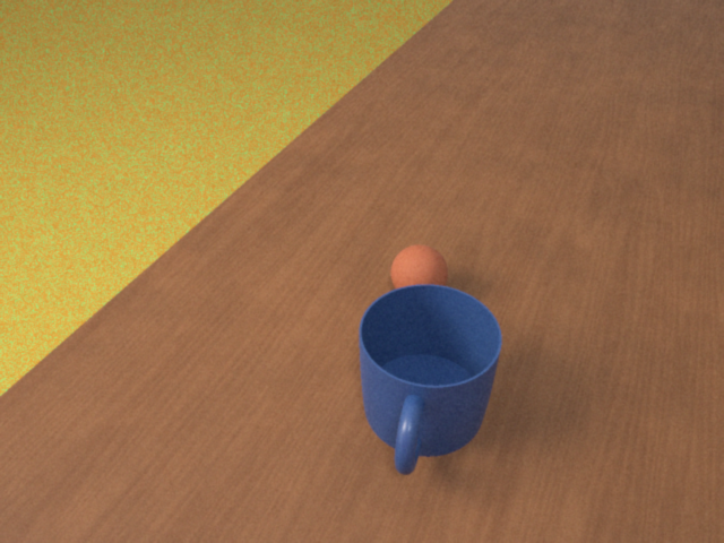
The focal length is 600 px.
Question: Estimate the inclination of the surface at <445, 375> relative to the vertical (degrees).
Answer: 90

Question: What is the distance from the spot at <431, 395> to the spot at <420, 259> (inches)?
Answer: 5.1

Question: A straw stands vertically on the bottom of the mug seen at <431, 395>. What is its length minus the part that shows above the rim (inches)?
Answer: 2.2

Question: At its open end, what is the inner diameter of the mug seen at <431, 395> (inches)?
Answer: 2.9

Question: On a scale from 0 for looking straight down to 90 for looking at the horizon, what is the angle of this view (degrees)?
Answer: 50

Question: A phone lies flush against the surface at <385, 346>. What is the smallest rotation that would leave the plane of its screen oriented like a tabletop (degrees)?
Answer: 88

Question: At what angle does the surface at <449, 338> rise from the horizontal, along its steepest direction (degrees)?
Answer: 88

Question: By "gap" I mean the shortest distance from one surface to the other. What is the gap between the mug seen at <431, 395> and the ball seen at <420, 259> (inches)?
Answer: 1.6

